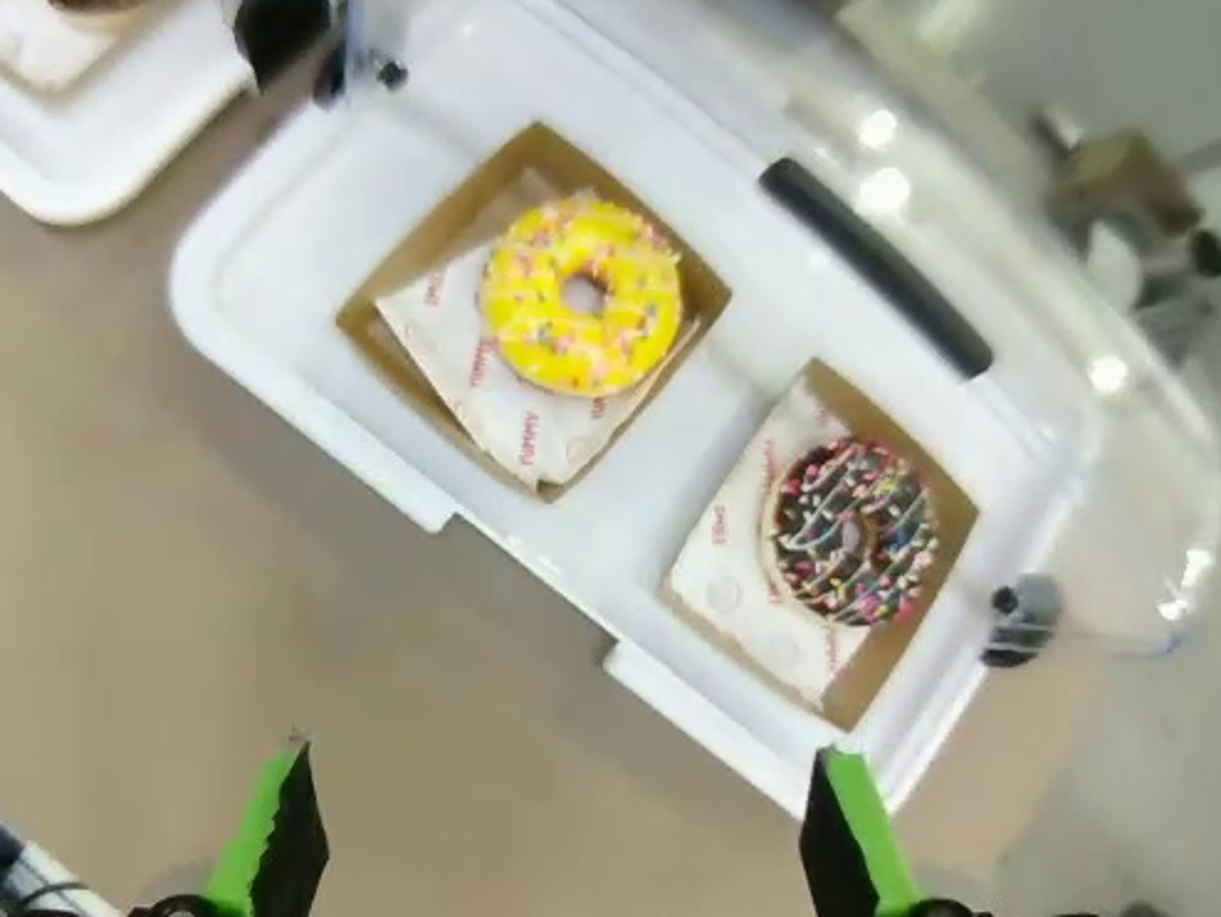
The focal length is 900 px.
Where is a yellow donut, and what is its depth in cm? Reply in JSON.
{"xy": [577, 352], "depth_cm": 39.5}
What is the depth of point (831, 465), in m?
0.412
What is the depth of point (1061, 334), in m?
0.299
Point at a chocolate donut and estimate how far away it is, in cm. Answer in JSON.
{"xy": [851, 517], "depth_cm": 41.9}
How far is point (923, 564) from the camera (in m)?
0.422
